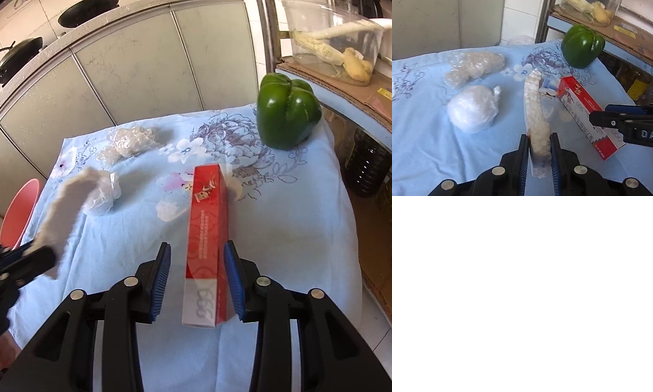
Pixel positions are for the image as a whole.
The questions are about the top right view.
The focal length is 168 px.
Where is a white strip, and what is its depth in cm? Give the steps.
Position in the image: (536, 114)
Edges: (525, 125), (548, 122)
Size in pixels = sqrt((548 - 525)**2 + (125 - 122)**2) = 23 px
Actual size ~ 1.6 cm
Depth = focal length * actual size / size in pixels = 168 * 1.6 / 23 = 11.7 cm
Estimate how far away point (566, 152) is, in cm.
9.6
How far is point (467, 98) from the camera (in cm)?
18.3
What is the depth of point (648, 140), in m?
0.11
